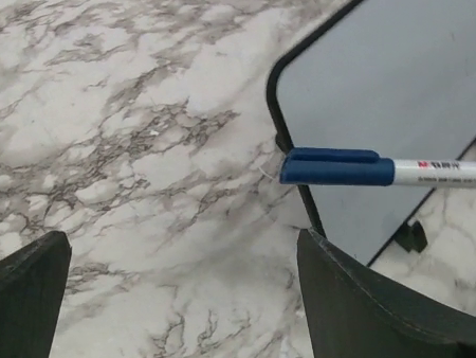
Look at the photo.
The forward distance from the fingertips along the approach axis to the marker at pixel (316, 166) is 3.2 centimeters.
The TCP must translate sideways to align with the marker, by 4.9 centimeters right.
